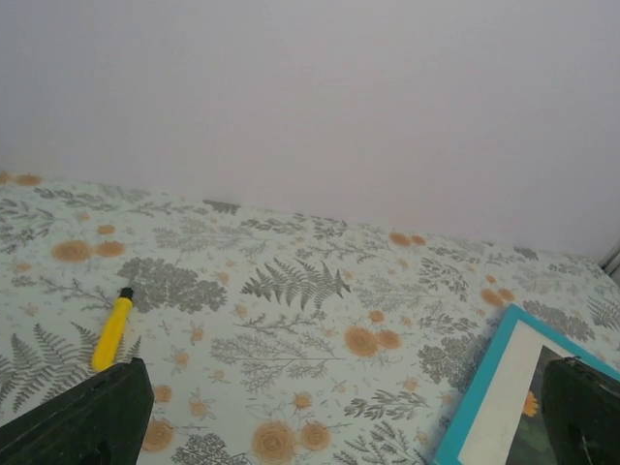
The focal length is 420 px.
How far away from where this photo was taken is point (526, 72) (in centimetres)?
59.9

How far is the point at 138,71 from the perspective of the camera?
1.752ft

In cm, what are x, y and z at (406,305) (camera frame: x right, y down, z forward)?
(14.0, 10.6, 60.1)

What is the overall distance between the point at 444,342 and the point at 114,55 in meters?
0.556

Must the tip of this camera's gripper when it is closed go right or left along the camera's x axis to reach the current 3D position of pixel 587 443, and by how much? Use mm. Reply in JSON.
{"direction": "right", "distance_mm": 46}

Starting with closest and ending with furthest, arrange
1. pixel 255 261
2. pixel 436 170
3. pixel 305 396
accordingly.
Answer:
1. pixel 305 396
2. pixel 255 261
3. pixel 436 170

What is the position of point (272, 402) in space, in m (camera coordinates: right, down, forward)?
(-0.037, 0.171, 0.425)

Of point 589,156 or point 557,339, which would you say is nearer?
point 557,339

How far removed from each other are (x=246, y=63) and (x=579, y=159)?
1.958ft

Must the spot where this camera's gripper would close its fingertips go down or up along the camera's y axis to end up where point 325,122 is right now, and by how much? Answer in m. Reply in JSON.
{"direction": "up", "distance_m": 0.194}

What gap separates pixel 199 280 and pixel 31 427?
18.68 inches

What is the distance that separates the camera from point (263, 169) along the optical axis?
0.650m

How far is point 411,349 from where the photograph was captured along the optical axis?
53.3 centimetres

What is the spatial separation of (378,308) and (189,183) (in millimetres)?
338

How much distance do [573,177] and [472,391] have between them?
0.490 m

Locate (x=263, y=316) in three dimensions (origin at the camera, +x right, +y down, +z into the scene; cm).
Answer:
(-5.6, 10.1, 51.1)

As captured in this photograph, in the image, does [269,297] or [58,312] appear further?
[269,297]

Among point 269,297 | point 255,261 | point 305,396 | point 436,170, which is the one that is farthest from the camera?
point 436,170

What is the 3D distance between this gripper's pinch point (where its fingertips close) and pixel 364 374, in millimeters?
413

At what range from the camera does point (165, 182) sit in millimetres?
644

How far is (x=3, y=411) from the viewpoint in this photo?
1.172 ft

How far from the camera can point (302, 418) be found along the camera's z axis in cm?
41.9

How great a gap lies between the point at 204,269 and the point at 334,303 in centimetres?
17.5

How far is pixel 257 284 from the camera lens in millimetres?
553

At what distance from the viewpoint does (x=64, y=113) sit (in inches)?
21.98

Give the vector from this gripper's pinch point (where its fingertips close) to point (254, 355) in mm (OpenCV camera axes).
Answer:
(-68, 100, 369)
